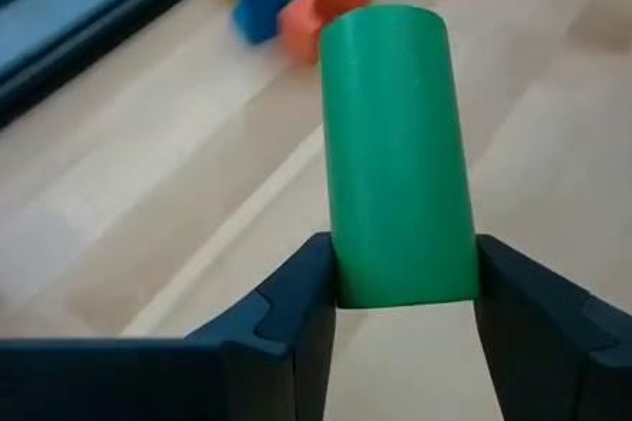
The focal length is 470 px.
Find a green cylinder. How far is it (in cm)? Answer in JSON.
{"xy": [404, 233], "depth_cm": 8.7}
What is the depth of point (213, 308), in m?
0.238
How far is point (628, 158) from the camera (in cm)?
30.0
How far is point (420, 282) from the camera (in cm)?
8.5
